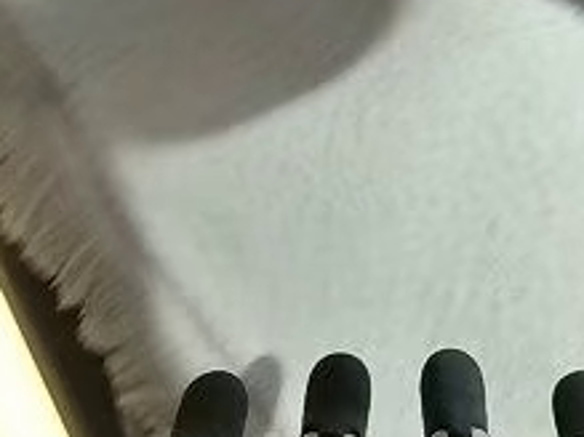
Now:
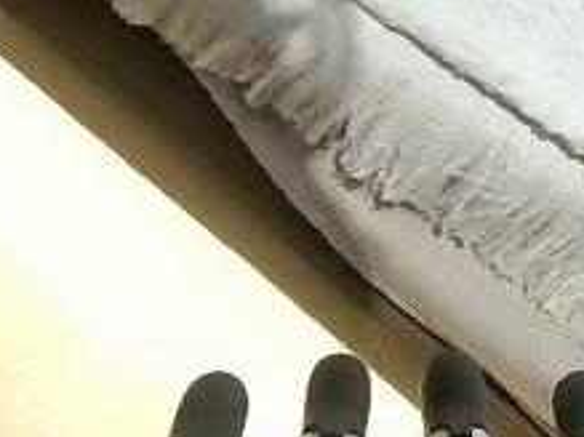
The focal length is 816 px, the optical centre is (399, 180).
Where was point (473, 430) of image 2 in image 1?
on the gripper
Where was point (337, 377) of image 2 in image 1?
on the gripper
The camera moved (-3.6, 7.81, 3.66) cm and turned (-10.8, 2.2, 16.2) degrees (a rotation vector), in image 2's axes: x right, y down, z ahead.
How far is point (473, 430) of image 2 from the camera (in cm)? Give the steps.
In image 1: it moves with the camera, so can't triangulate
Depth by eye: about 13.4 cm
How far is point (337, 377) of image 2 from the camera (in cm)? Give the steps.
In image 1: it moves with the camera, so can't triangulate
Depth by eye: about 15.1 cm
